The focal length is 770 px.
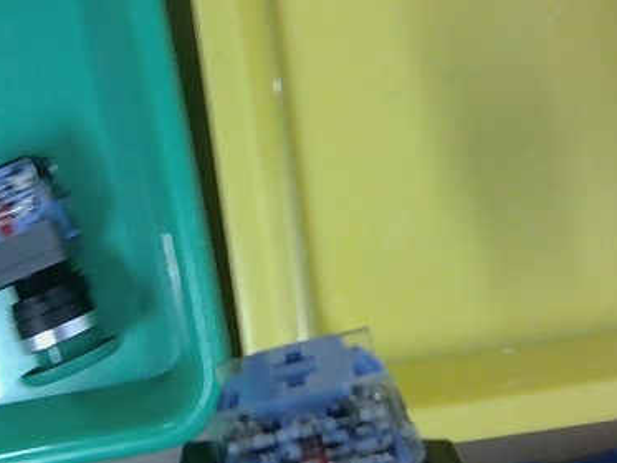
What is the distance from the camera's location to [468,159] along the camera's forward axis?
292 millimetres

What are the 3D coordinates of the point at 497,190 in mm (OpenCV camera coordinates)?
(71, -15, 294)

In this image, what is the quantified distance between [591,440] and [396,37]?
0.571ft

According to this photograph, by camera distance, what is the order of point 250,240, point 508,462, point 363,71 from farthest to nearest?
1. point 508,462
2. point 363,71
3. point 250,240

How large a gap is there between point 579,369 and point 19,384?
21.1cm

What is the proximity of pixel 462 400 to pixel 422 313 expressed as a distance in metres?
0.038

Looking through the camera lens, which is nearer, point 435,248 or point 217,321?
point 217,321

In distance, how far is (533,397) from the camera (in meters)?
0.276

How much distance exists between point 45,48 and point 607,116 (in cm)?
21.1

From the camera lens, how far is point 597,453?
311 millimetres

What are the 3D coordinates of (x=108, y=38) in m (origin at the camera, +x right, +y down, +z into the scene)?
(-0.074, -0.072, 0.281)

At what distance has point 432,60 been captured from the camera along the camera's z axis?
0.286 metres

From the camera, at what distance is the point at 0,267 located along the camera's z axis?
26.1cm

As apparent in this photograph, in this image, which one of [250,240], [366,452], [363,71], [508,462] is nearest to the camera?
[366,452]

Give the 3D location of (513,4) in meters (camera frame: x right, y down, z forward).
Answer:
(0.075, -0.083, 0.284)

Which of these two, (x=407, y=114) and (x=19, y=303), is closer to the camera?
(x=19, y=303)

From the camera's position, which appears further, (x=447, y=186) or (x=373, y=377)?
(x=447, y=186)

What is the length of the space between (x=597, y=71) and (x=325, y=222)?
0.114m

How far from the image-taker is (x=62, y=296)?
0.266m

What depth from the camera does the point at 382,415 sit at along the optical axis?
0.140m

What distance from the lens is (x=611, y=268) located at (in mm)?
299

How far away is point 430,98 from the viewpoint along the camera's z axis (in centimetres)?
28.8

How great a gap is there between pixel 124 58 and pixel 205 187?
0.186 ft
